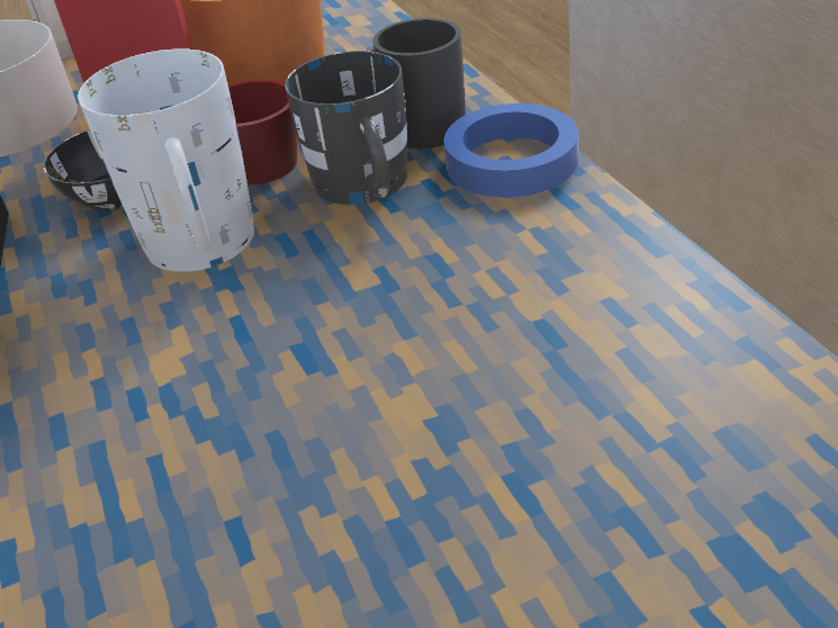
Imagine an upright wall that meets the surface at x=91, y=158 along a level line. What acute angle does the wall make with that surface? 31 degrees
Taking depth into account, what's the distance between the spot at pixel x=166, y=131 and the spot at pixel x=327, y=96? 7.2 in
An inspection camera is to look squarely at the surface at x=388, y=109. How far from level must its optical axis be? 1 degree
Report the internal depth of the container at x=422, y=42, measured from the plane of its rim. 3.0 in
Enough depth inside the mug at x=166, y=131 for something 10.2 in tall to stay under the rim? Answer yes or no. no
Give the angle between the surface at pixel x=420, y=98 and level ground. 89 degrees
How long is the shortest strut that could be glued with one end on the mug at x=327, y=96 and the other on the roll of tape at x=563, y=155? 1.1 in
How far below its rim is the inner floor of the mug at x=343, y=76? 3.4 in
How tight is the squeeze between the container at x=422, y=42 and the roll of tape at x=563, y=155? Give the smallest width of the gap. 0.3 in
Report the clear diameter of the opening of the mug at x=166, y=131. 3.8 in
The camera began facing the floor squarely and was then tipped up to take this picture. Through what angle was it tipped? 51 degrees
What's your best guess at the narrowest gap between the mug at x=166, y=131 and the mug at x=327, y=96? 1.8 in
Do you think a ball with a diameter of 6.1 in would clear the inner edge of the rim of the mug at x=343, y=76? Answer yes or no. no
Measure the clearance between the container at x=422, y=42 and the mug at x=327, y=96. 0.4 in
